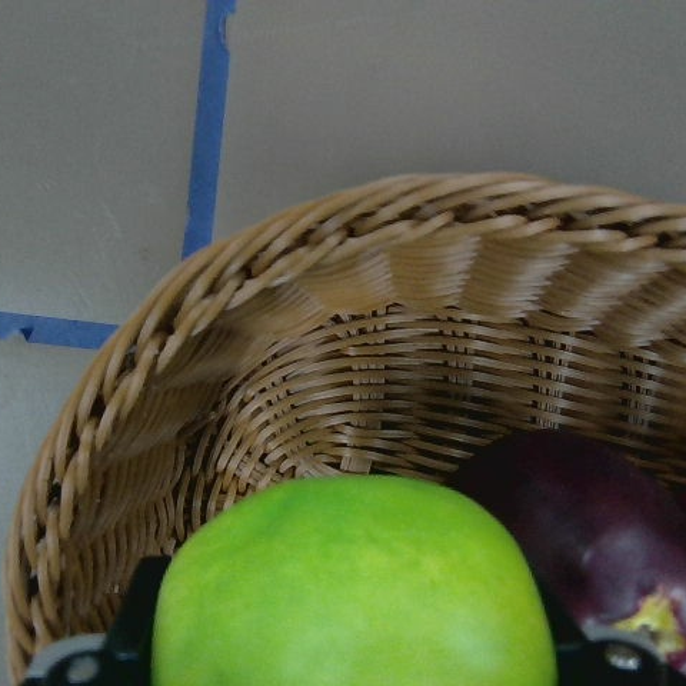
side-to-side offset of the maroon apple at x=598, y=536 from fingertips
Just about 7.1 centimeters right.

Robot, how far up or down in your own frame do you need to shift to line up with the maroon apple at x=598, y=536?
It's 0.6 centimeters up.

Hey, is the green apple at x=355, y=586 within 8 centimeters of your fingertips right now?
Yes.

